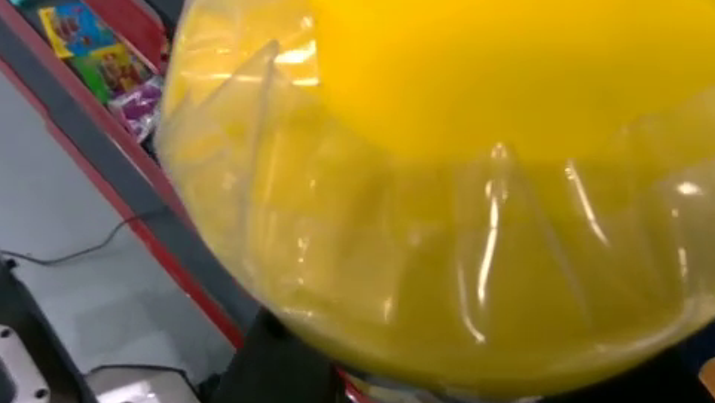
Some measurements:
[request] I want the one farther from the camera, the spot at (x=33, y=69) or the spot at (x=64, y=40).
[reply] the spot at (x=33, y=69)
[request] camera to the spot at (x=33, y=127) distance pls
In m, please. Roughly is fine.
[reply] 1.4 m
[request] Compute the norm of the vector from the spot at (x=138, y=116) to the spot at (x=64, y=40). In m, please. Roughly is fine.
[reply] 0.2 m
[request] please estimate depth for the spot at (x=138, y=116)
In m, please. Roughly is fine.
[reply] 0.8 m
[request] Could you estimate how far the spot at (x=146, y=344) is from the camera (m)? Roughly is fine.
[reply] 1.2 m
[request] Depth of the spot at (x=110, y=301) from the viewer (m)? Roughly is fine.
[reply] 1.2 m
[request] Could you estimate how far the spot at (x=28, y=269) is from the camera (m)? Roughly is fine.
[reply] 1.3 m
